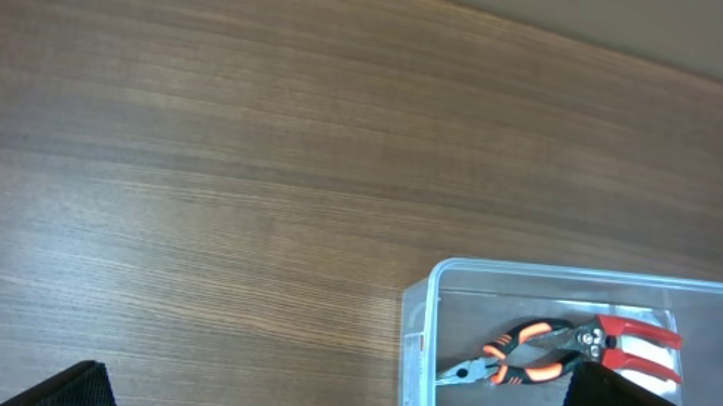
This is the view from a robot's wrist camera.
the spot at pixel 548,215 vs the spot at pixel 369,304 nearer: spot at pixel 369,304
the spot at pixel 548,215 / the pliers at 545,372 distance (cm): 15
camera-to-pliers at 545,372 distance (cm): 43
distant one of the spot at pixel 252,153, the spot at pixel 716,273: spot at pixel 716,273
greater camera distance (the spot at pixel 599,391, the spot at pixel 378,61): spot at pixel 378,61
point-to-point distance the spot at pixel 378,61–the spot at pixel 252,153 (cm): 16
